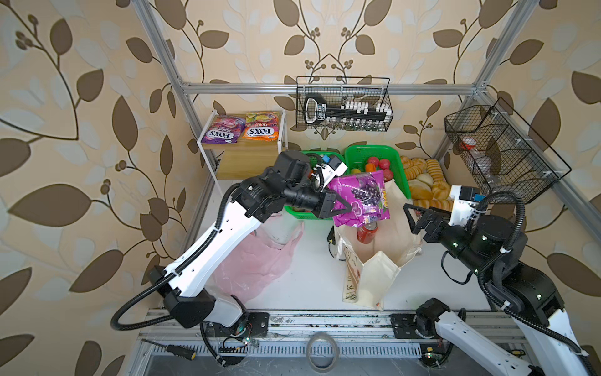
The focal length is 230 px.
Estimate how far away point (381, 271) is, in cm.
64.1
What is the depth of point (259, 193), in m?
0.437
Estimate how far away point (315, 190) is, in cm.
51.9
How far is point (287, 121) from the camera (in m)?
0.873
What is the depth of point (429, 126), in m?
1.087
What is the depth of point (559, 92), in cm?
64.2
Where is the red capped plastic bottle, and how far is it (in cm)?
(469, 143), 81.7 cm
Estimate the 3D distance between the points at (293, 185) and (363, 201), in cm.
18.6
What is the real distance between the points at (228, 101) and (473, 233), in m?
0.974
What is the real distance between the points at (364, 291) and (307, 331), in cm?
22.8
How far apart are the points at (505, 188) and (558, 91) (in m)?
0.309
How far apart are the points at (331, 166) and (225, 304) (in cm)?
41.9
